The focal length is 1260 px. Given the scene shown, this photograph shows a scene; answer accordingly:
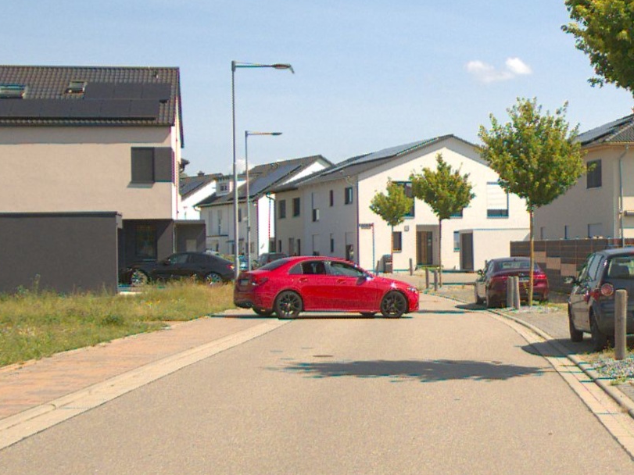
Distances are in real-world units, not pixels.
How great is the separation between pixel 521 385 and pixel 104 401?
14.8 feet

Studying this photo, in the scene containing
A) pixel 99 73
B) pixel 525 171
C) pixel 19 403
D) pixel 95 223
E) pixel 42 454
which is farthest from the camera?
pixel 99 73

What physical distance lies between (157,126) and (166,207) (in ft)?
10.4

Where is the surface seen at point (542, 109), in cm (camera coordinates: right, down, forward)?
(633, -344, 3502)

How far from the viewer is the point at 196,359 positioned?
17.6m

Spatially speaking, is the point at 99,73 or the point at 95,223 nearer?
the point at 95,223

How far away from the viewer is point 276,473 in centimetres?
868

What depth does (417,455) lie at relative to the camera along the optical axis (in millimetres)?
9313

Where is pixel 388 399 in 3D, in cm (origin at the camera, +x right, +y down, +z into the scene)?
(74, 160, 1303)

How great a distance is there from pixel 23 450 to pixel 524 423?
421 centimetres

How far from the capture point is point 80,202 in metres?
52.4

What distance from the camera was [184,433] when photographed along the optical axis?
10593mm

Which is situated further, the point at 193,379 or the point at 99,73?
the point at 99,73

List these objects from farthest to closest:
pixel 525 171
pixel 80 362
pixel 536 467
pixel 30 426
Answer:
pixel 525 171 → pixel 80 362 → pixel 30 426 → pixel 536 467

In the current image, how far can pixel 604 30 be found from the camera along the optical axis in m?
14.7

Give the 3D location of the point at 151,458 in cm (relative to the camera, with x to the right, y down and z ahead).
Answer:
(-119, 153, 937)

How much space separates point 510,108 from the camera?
115ft

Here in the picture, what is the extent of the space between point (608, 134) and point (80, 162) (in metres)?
22.1

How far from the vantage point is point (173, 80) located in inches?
2223

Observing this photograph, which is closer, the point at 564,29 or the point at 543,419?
the point at 543,419

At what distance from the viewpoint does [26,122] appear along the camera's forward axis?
172 feet

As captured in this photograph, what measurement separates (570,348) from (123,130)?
3604cm

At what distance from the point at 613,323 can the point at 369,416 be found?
24.8ft
